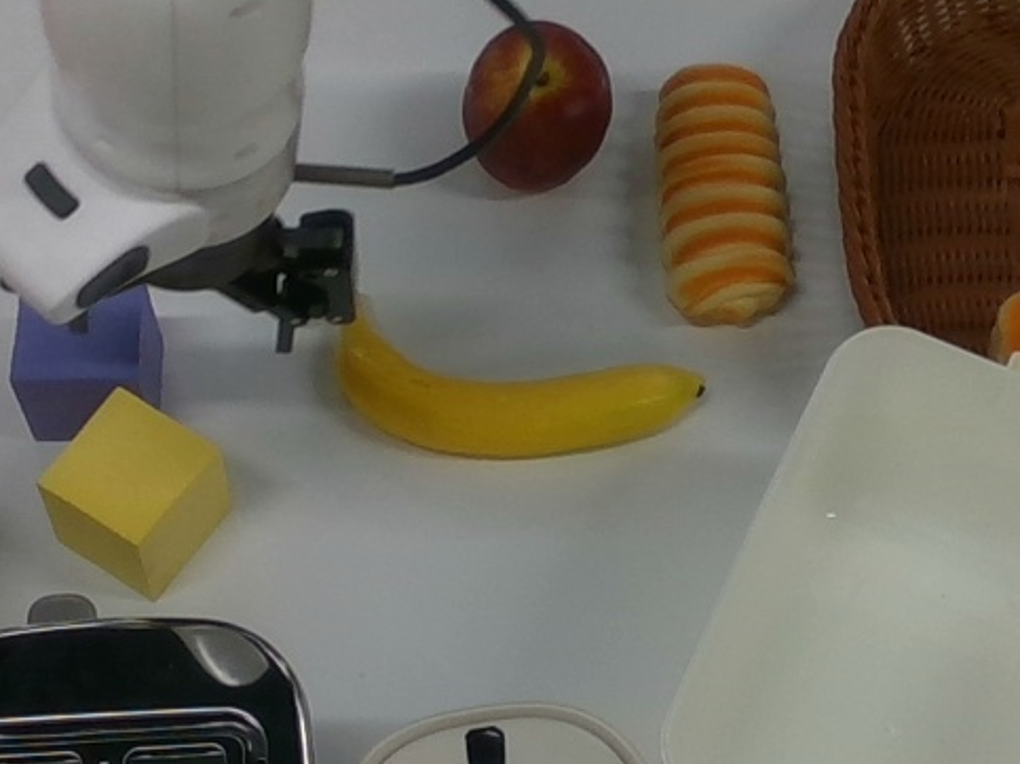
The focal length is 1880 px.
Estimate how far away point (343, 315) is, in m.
0.822
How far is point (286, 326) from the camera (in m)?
0.841
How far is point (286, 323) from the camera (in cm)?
83.7
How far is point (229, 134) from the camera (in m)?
0.622
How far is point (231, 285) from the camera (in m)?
0.782
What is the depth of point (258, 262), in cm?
77.7
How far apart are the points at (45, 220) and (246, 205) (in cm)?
7.1
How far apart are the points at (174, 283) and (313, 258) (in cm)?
7.2
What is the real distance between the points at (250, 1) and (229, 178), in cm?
10.3
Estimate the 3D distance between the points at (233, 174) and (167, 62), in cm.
8.3
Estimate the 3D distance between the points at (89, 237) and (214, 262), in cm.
7.9
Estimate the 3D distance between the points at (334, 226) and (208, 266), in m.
0.072
